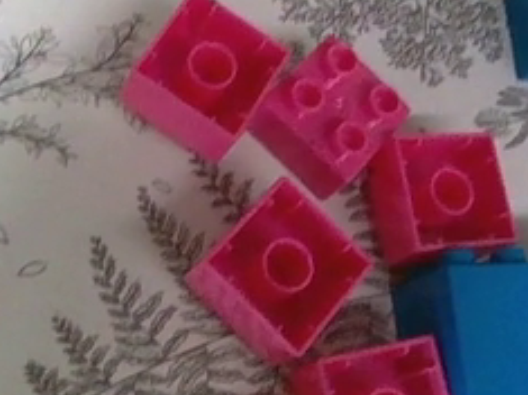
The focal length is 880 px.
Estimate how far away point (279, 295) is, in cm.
20.8
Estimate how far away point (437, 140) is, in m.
0.239
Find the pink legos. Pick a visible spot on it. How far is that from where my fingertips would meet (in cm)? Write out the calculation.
Where the fingertips would meet: pixel (305, 390), depth ≈ 9.4 cm
Pink legos: pixel (286, 268), depth ≈ 21.3 cm
Ahead = object depth - fingertip depth = 21.3 - 9.4 = 11.9 cm
Right of the fingertips ≈ -0.2 cm
Down from the fingertips ≈ 1.4 cm
Straight-line distance = sqrt(ahead^2 + right^2 + down^2) = sqrt(11.9^2 + (-0.2)^2 + 1.4^2) = 12.0 cm
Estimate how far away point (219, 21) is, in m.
0.232
